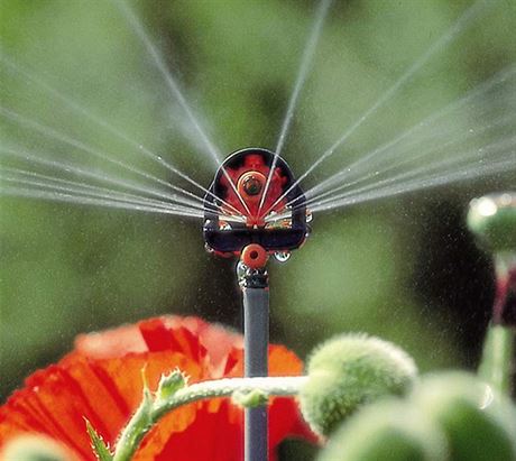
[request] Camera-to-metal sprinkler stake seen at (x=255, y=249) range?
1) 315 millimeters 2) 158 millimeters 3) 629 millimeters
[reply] 3)
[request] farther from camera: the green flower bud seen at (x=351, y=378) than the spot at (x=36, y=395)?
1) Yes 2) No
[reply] 2)
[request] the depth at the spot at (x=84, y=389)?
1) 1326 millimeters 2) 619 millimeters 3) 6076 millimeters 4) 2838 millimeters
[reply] 2)
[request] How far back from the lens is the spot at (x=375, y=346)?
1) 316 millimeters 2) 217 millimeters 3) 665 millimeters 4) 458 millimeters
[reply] 4)
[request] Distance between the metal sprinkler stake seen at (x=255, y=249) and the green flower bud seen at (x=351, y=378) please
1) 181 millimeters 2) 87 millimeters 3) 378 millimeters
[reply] 1)
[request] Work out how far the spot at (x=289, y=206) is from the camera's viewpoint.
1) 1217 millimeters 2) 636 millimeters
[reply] 2)
